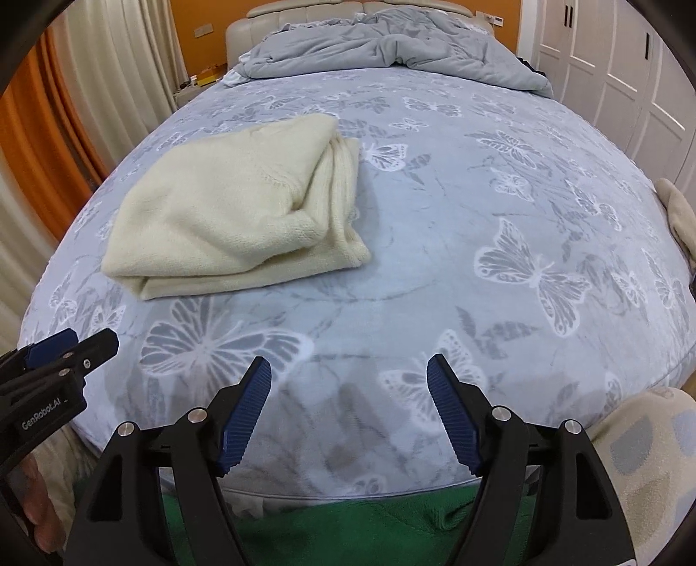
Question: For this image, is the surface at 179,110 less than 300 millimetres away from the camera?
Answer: no

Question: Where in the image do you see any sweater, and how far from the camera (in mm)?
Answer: 235,204, 190 millimetres

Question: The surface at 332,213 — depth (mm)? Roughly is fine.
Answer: 202

